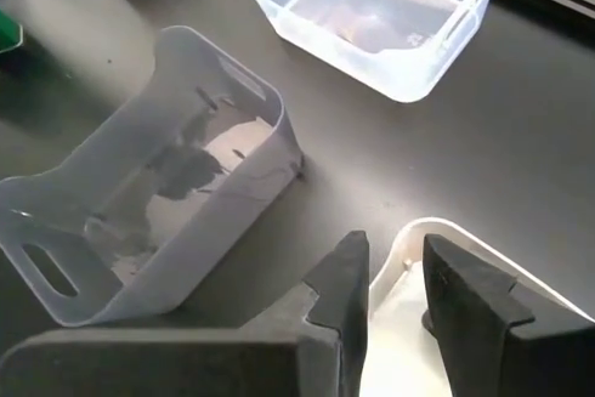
The real-world length of the container at (114, 227) comes to approximately 8 in.
The real-world width of the container at (114, 227) is close to 6 in.
